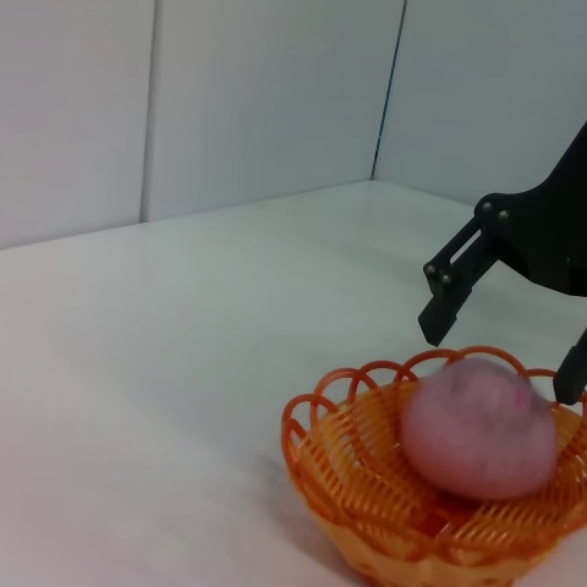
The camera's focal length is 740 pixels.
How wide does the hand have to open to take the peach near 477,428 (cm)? It's about 6.0 cm across.
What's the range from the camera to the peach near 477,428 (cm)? The peach near 477,428 sits about 27.8 cm away.
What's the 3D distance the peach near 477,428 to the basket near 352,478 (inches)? Around 2.0 in, point to point.
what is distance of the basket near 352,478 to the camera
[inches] The depth is 11.3 in.
